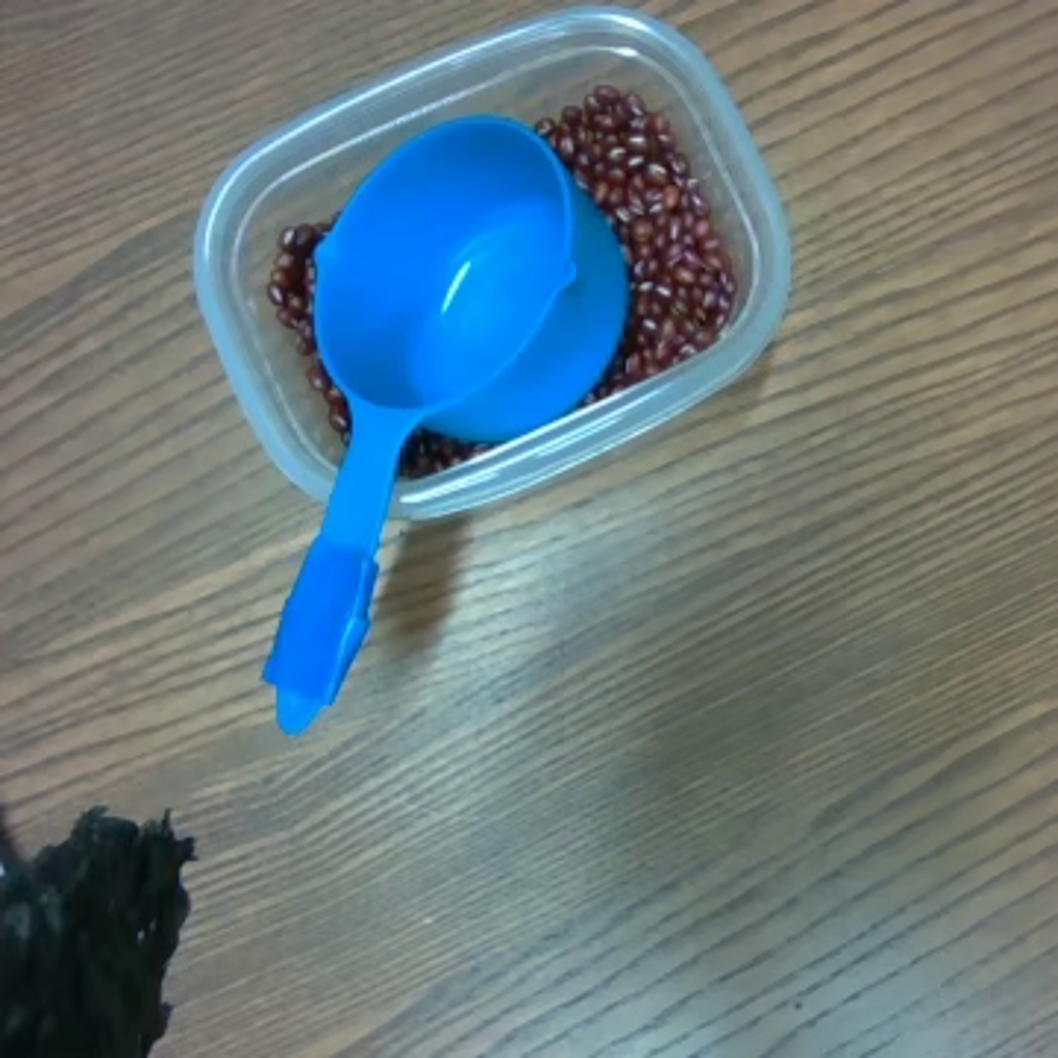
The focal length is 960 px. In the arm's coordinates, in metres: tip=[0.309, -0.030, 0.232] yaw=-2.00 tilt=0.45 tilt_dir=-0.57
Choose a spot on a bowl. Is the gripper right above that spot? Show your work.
Bowl: pixel (524, 72)
Spot straight below the gripper: (606, 637)
Gap right in the picture ≈ -0.026 m
Gap up in the picture ≈ 0.169 m
Picture right, in the arm's axes = (cos(yaw), sin(yaw)) = (cos(-2.00), sin(-2.00)) = (-0.416, -0.909)
Picture up, in the arm's axes = (-sin(yaw), cos(yaw)) = (0.909, -0.416)
Move = gap right × picture right + gap up × picture up = -0.026 × (-0.416, -0.909) + 0.169 × (0.909, -0.416) = (0.164, -0.047) m
Goal = tip + move = (0.309, -0.030) + (0.164, -0.047) = (0.473, -0.077) m
Distance to move = √(0.164² + (-0.047)²) = 0.171 m
Lined up (within 0.02 m)? 0.171 ≥ 0.02, so no
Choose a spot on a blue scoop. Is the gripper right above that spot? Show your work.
Blue scoop: pixel (471, 292)
Spot straight below the gripper: (606, 637)
Gap right in the picture ≈ -0.041 m
Gap up in the picture ≈ 0.107 m
Picture right, in the arm's axes = (cos(yaw), sin(yaw)) = (cos(-2.00), sin(-2.00)) = (-0.416, -0.909)
Picture up, in the arm's axes = (-sin(yaw), cos(yaw)) = (0.909, -0.416)
Move = gap right × picture right + gap up × picture up = -0.041 × (-0.416, -0.909) + 0.107 × (0.909, -0.416) = (0.114, -0.007) m
Goal = tip + move = (0.309, -0.030) + (0.114, -0.007) = (0.423, -0.037) m
Distance to move = √(0.114² + (-0.007)²) = 0.114 m
Lined up (within 0.02 m)? 0.114 ≥ 0.02, so no
